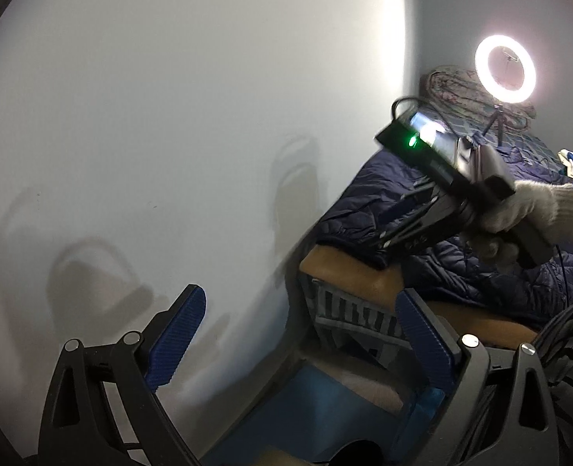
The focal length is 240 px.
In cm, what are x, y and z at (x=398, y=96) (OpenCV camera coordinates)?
(39.0, -47.9, 68.9)

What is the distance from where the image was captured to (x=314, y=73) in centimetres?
27.5

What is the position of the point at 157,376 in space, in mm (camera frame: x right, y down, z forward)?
(-48, 53, 69)

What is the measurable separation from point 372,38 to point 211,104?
17.92 inches

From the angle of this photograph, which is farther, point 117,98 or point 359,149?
point 359,149

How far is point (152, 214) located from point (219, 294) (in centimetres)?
13.6

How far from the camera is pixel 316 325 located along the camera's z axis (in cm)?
45.1

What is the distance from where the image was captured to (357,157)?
0.510m

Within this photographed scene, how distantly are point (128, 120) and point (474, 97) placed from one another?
1.576m

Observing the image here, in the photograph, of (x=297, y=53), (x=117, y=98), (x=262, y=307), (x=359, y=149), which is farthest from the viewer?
(x=359, y=149)

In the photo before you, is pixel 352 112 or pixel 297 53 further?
pixel 352 112

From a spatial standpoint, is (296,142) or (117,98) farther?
(296,142)

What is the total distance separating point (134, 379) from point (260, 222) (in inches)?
9.88

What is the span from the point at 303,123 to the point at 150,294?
270 millimetres

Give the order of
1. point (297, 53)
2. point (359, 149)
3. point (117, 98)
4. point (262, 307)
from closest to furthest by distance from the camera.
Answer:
point (117, 98) < point (297, 53) < point (262, 307) < point (359, 149)

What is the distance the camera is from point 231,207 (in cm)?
24.8

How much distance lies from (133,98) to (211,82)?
0.071 m

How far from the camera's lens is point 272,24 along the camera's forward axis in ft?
0.601

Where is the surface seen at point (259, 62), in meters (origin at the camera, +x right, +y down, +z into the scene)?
(-0.029, -0.168, 0.198)

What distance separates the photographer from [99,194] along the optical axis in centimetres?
12.8

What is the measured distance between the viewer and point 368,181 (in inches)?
18.67

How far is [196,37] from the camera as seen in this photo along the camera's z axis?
133 millimetres

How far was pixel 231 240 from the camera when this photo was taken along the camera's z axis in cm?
26.3
